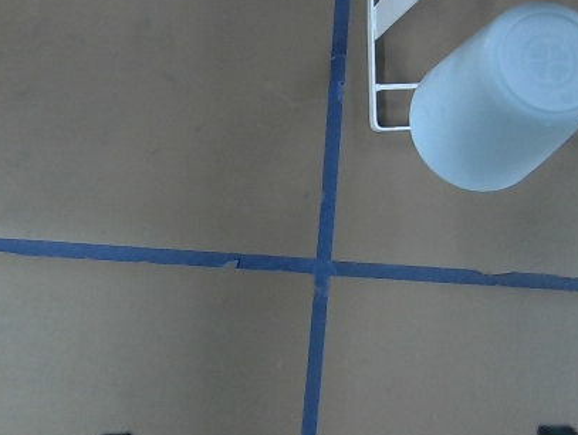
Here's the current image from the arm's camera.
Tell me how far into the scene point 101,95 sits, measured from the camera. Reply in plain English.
0.414 m or so.

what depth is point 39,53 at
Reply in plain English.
Maybe 0.410 m.

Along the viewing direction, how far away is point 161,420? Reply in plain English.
I'd estimate 0.431 m.

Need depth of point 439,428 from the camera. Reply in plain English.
I'd say 0.441 m.

